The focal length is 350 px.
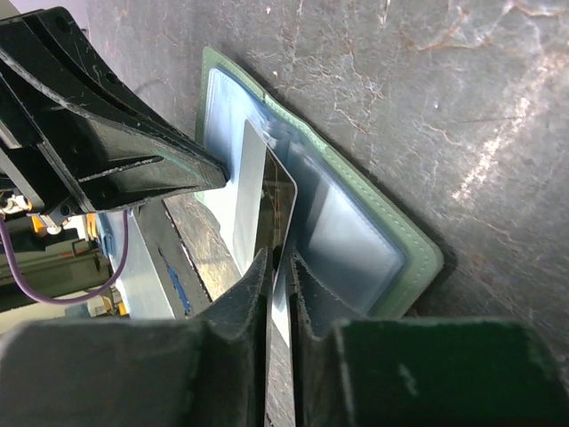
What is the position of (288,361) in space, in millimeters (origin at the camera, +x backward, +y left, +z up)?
(-195, -3, -83)

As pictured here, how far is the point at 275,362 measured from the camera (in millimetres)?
210

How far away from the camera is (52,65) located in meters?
0.16

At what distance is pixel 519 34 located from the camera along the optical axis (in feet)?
0.25

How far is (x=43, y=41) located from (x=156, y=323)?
0.653 ft

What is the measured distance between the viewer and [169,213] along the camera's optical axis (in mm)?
348

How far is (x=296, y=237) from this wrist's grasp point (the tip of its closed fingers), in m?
0.01

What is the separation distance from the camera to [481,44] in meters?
0.08

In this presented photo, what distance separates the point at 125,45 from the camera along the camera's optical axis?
37.1 centimetres

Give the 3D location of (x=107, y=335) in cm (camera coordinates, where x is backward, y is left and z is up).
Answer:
(-3.3, 1.7, -1.2)

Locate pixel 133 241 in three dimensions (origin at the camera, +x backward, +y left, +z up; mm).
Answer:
(-538, 231, -41)

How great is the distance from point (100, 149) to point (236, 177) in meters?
0.08

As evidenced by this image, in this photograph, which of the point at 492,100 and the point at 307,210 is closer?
the point at 492,100

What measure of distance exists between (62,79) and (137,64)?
0.20 metres

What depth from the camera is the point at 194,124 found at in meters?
0.25

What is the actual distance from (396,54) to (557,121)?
0.153 feet

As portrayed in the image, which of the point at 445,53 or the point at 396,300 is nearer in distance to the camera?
the point at 445,53

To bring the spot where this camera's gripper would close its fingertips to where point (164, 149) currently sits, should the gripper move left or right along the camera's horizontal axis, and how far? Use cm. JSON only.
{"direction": "left", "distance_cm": 6.0}

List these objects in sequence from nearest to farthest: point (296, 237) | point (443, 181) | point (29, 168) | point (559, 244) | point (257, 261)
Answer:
point (559, 244) → point (443, 181) → point (257, 261) → point (296, 237) → point (29, 168)

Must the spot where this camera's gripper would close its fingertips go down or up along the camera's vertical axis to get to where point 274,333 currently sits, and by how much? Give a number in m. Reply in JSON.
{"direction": "down", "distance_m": 0.051}

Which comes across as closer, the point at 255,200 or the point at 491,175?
the point at 491,175

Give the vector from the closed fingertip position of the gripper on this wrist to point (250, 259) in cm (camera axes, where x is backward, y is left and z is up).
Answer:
(-3.2, 1.5, -0.6)

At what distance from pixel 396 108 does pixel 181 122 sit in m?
0.20

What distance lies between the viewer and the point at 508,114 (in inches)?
3.16

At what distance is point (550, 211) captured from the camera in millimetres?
77

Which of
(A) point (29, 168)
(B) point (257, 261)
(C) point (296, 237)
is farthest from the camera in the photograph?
(A) point (29, 168)

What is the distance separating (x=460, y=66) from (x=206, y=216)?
0.665 feet
